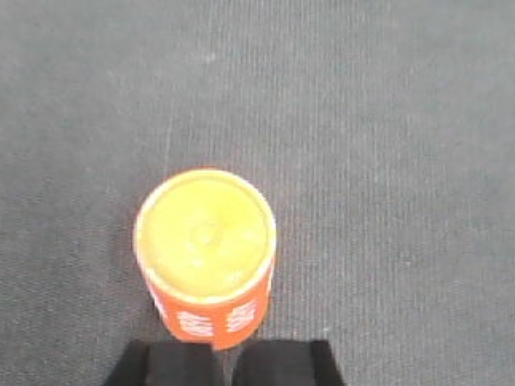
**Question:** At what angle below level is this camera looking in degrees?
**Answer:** 68

